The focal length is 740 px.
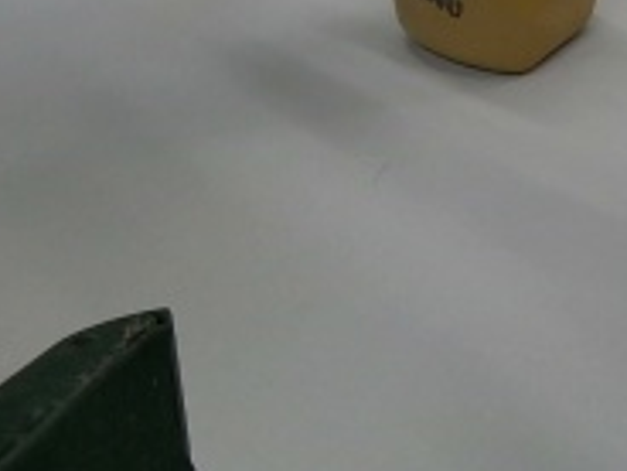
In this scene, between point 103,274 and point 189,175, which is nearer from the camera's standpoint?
point 103,274

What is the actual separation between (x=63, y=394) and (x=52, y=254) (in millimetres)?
212

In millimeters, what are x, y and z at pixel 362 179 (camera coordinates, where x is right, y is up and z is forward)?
(18, 19, 262)

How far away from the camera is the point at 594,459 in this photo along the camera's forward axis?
0.16 metres

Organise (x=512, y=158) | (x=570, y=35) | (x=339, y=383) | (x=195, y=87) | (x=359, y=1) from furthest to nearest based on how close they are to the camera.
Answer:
(x=359, y=1) > (x=195, y=87) > (x=570, y=35) > (x=512, y=158) > (x=339, y=383)

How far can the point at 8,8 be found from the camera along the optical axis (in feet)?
1.50

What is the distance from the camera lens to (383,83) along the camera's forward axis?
0.31 meters

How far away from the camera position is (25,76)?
1.270 ft

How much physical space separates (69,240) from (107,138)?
0.06m

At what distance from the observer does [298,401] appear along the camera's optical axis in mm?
199

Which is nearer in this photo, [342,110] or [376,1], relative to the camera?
[342,110]

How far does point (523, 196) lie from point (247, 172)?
10.3 cm

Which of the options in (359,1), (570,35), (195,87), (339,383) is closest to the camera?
(339,383)

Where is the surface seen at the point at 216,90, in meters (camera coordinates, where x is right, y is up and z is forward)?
(-0.039, 0.061, 0.335)

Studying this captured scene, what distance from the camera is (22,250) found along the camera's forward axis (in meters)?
0.28

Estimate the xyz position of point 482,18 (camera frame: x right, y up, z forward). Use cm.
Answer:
(6.3, 8.1, 27.4)

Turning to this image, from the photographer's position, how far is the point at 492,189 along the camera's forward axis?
0.24 metres

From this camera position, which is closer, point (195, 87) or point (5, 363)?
point (5, 363)

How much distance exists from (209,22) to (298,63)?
0.239ft

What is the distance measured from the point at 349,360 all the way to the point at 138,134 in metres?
0.16

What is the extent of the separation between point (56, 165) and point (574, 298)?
8.41 inches

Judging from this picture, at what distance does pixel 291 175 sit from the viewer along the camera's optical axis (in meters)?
0.28

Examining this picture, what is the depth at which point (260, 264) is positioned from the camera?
0.800ft
